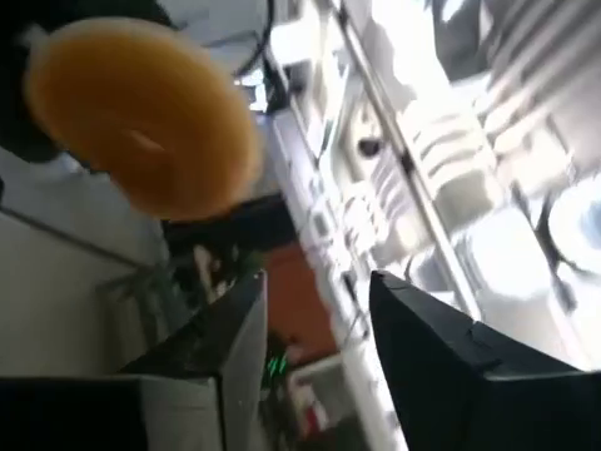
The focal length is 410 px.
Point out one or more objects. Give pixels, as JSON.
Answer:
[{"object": "donut", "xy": [140, 119]}]

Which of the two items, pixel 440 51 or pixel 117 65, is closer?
pixel 117 65

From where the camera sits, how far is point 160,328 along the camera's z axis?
310.3 cm

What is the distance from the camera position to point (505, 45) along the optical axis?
244.1 centimetres

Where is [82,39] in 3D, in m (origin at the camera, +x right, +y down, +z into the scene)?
(-0.052, -0.045, 0.095)

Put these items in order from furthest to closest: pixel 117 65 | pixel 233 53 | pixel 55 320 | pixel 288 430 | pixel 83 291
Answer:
1. pixel 233 53
2. pixel 288 430
3. pixel 83 291
4. pixel 55 320
5. pixel 117 65

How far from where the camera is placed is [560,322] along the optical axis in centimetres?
229.7

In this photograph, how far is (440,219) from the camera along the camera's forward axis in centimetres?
283.9

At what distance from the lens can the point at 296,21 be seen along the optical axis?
15.878 feet

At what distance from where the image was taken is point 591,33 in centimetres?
188.3

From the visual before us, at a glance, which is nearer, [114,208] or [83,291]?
[83,291]

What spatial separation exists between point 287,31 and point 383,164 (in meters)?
1.99

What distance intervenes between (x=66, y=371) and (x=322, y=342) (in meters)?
2.38

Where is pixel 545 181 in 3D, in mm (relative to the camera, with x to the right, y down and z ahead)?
(1480, -270, 2490)

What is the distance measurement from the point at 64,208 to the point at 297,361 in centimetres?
239.6

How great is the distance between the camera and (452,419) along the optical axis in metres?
0.07

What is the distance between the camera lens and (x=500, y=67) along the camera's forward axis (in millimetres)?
2534

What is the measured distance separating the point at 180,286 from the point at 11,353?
126.8 cm
